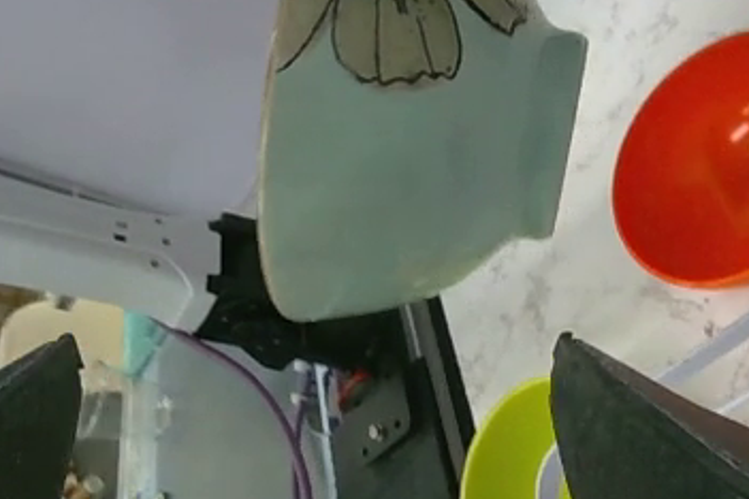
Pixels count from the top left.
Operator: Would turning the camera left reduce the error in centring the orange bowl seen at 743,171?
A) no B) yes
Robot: A
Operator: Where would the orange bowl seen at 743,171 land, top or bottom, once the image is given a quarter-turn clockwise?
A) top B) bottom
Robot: B
